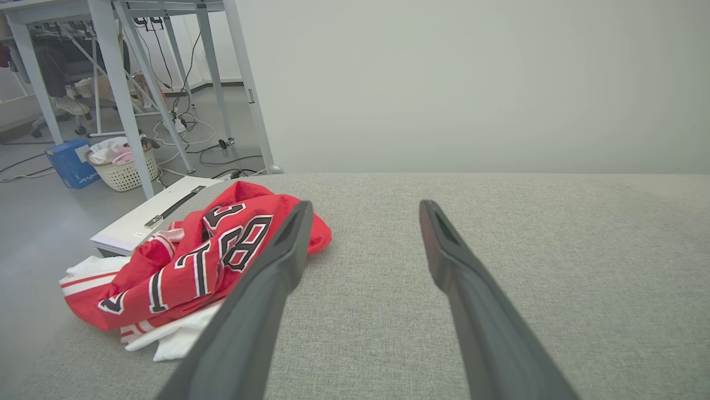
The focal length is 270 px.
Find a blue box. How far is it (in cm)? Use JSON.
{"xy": [77, 173], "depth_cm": 121.2}
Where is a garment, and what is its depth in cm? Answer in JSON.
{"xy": [181, 274], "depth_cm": 20.8}
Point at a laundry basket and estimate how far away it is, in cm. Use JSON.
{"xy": [119, 174], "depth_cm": 114.1}
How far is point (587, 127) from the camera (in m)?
0.584
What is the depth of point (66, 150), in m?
1.162
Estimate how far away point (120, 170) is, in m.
1.134
